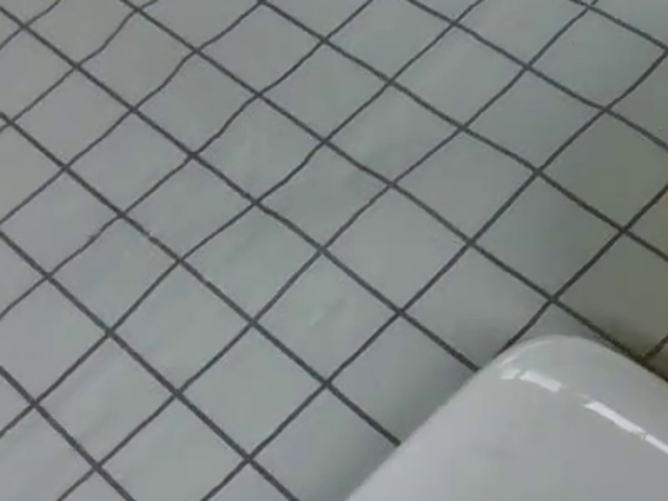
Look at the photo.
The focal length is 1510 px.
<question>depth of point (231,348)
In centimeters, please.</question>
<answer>62.8 centimeters from the camera.</answer>
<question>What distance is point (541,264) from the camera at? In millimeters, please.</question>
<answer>Looks like 591 millimeters.</answer>
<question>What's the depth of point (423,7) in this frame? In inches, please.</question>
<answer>Around 27.8 inches.</answer>
